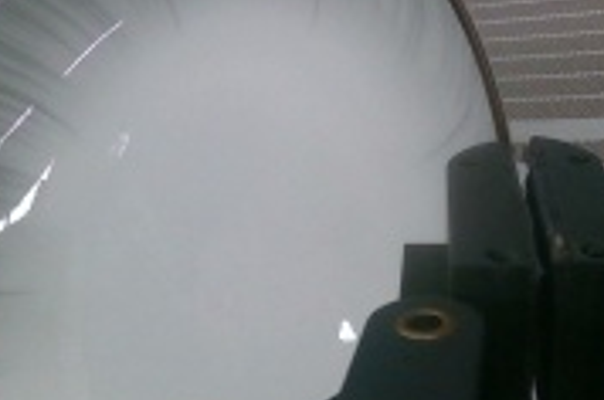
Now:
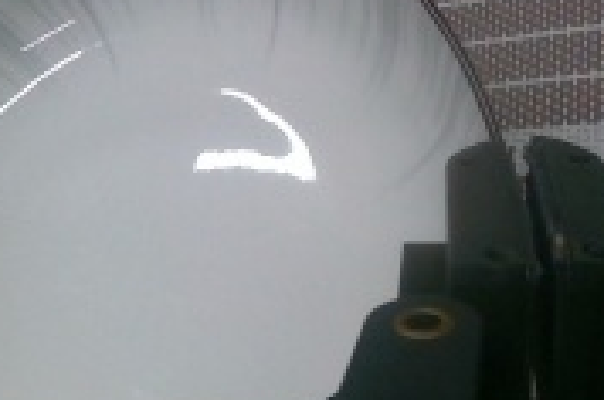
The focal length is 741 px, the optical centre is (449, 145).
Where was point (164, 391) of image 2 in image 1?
hidden
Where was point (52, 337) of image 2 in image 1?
hidden
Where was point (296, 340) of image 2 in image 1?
out of view
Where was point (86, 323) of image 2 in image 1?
hidden
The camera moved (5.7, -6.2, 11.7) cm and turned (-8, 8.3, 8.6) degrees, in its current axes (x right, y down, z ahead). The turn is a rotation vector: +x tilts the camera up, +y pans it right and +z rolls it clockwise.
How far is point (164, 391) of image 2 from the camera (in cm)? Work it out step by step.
Match in image 1: hidden, so can't triangulate
Depth: about 16.7 cm
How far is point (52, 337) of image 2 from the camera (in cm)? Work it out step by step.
Match in image 1: hidden, so can't triangulate
Depth: about 18.1 cm
